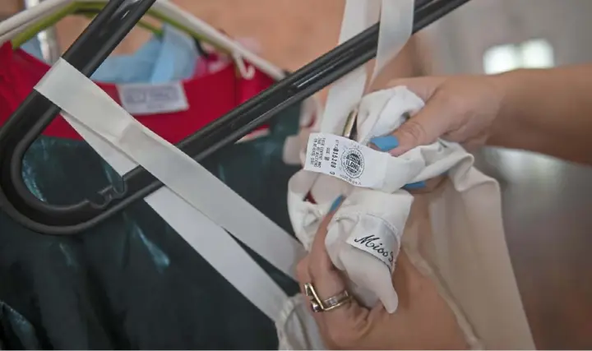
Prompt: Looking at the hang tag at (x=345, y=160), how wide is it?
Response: approx. 21 millimetres

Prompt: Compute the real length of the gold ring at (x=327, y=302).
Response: approx. 24 millimetres

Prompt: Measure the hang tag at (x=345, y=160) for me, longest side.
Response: approx. 42 millimetres

